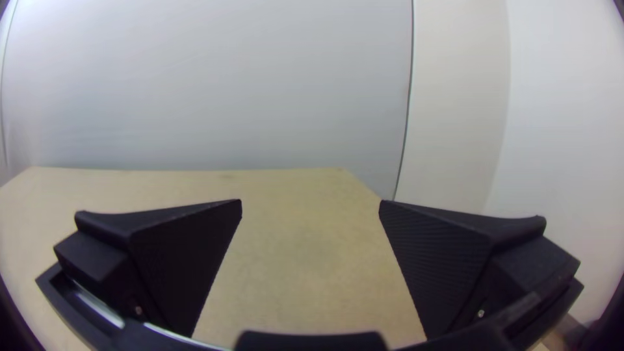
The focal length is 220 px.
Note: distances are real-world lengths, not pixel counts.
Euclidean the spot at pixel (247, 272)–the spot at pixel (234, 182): 28 cm
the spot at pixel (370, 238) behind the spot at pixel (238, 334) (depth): 17 cm
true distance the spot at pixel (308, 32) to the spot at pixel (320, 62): 9 cm
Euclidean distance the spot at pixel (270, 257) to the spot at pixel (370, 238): 15 cm
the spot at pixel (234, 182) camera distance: 48 cm
